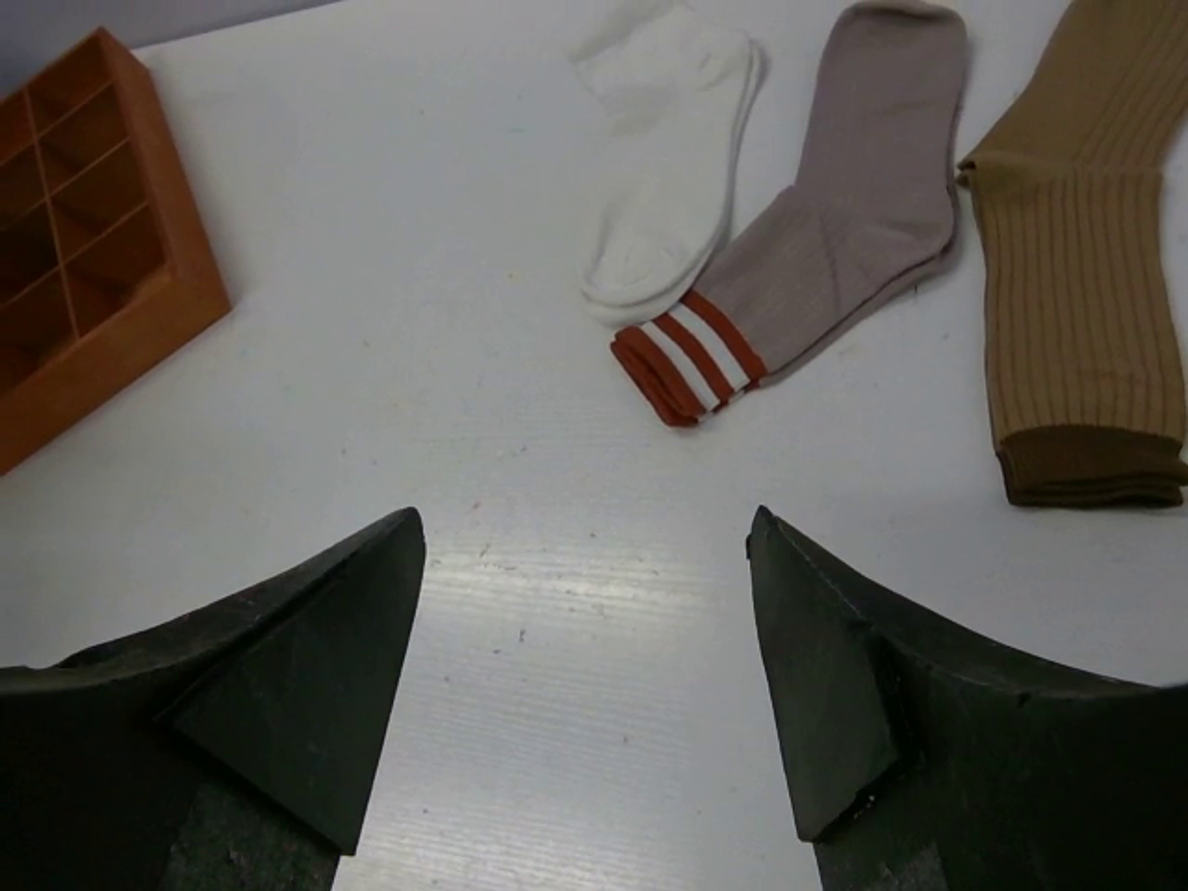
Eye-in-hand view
To slide the tan sock near 1066,180 away from the centre of the photo, which side of it should I push, right or left?
left
Suppose each object is pasted where the other one was. Is the tan sock near 1066,180 now to the left or right of the red-striped cuff?
left
Sweeping your gaze up the frame from its lower edge, which would you notice first, the white sock near 674,78 or the red-striped cuff?
the red-striped cuff
